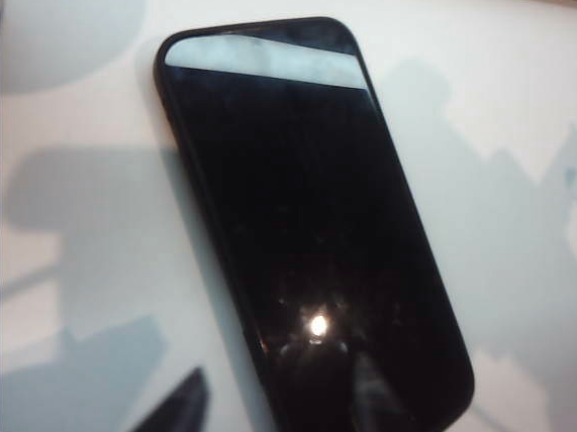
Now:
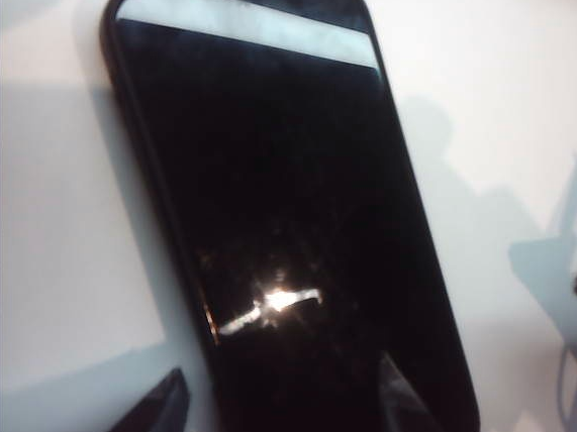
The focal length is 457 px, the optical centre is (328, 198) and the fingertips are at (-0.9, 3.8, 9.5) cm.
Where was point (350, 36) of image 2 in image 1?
[341, 63]
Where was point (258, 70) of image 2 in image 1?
[271, 97]
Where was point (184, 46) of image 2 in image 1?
[215, 81]
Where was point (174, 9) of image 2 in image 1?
[206, 53]
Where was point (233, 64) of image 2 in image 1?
[252, 95]
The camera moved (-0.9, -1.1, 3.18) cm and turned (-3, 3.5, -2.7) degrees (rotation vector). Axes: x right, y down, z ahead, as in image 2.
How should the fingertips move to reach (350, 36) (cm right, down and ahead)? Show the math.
Match in image 1: (341, 63)
Lens distortion: small
Without the rotation = (341, 63) rotated by (3, -3.5, 2.7) degrees = (320, 37)
Disparity in x = 320 - 350 = -30 px
Pixels from centre = 320 - 328 = -8 px
Depth = (focal length * move right - pixels from centre * move ahead) / disparity = (457 * (-0.9) - (-8) * 3.18) / (-30) = (-411.3 - (-25.44)) / (-30) = -385.86 / (-30) = 12.9 cm
Right of the camera = (x - centre x) * depth / focal length = (350 - 328) * 12.9 / 457 = 0.6 cm
Down from the camera = (y - centre y) * depth / focal length = (36 - 198) * 12.9 / 457 = -4.6 cm
Offset = (right, down, depth) - fingertips = (0.6, -4.6, 12.9) - (-0.9, 3.8, 9.5) = (1.5, -8.4, 3.4) cm
Is that point where the fingertips would close? no
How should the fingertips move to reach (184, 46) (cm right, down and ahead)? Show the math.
Match in image 1: (215, 81)
Lens distortion: small
Without the rotation = (215, 81) rotated by (3, -3.5, 2.7) degrees = (189, 47)
Disparity in x = 189 - 184 = 5 px, too small to triangulate
Estimated depth: about 10.7 cm
Right of the camera = (x - centre x) * depth / focal length = (184 - 328) * 10.7 / 457 = -3.4 cm
Down from the camera = (y - centre y) * depth / focal length = (46 - 198) * 10.7 / 457 = -3.6 cm
Offset = (right, down, depth) - fingertips = (-3.4, -3.6, 10.7) - (-0.9, 3.8, 9.5) = (-2.5, -7.4, 1.2) cm
Is that point where the fingertips would close? no
